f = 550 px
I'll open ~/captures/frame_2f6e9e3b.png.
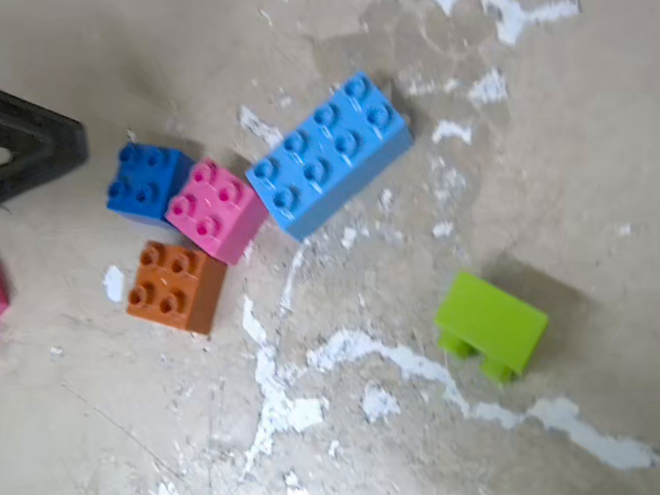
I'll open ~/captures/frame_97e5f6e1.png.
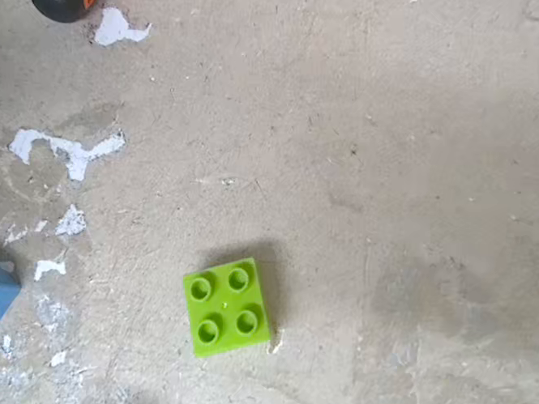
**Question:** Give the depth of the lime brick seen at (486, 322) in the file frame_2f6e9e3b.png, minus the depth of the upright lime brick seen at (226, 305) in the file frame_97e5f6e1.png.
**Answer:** -0.050 m

